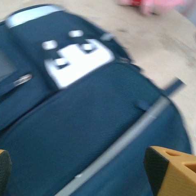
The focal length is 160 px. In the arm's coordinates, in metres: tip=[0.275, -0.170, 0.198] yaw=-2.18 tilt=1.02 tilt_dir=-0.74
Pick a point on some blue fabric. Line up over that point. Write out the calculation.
Blue fabric: pixel (80, 122)
Going straight down, the gripper lands at: (59, 175)
Error right in the picture ≈ 0.023 m
Error up in the picture ≈ 0.062 m
Picture right, in the arm's axes = (cos(yaw), sin(yaw)) = (cos(-2.18), sin(-2.18)) = (-0.572, -0.820)
Picture up, in the arm's axes = (-sin(yaw), cos(yaw)) = (0.820, -0.572)
Move = error right × picture right + error up × picture up = 0.023 × (-0.572, -0.820) + 0.062 × (0.820, -0.572) = (0.038, -0.054) m
Target = tip + move = (0.275, -0.170) + (0.038, -0.054) = (0.313, -0.224) m
Length of the move = √(0.038² + (-0.054)²) = 0.066 m
Lined up already (within 0.02 m)? 0.066 ≥ 0.02, so no
